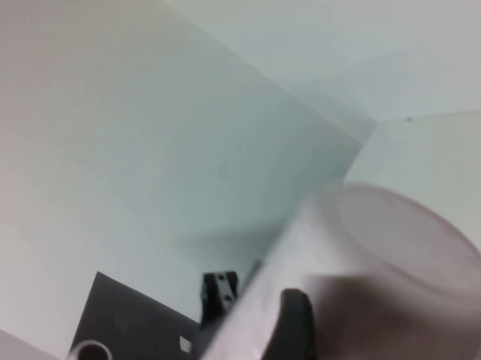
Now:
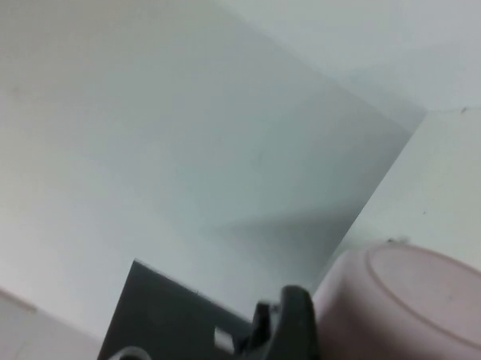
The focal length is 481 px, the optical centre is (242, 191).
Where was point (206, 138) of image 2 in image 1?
[170, 147]
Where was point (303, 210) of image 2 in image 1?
[264, 217]
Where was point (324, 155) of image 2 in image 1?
[283, 164]
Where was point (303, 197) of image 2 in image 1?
[264, 204]
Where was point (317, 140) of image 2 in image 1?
[277, 149]
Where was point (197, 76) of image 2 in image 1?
[161, 87]
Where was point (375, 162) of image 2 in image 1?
[331, 171]
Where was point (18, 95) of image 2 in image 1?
out of view
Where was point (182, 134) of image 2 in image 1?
[146, 144]
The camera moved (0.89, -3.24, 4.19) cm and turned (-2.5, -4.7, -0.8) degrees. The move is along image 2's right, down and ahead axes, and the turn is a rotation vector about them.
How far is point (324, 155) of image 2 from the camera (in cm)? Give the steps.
In image 1: (283, 164)
Lens distortion: small
With the camera's turn undone = (283, 164) rotated by (2.5, 4.7, 0.8) degrees = (324, 143)
Shift in y = 143 - 155 = -12 px
Pixels from centre = 143 - 191 = -48 px
Depth = (focal length · move down - pixels from centre · move ahead) / shift = (481 · (-3.24) - (-48) · 4.19) / (-12) = (-1558.44 - (-201.12)) / (-12) = -1357.32 / (-12) = 113.1 cm
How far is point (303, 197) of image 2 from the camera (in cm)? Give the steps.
In image 1: (264, 204)
Lens distortion: small
With the camera's turn undone = (264, 204) rotated by (2.5, 4.7, 0.8) degrees = (304, 184)
Shift in y = 184 - 197 = -13 px
Pixels from centre = 184 - 191 = -7 px
Depth = (focal length · move down - pixels from centre · move ahead) / shift = (481 · (-3.24) - (-7) · 4.19) / (-13) = (-1558.44 - (-29.33)) / (-13) = -1529.11 / (-13) = 117.6 cm
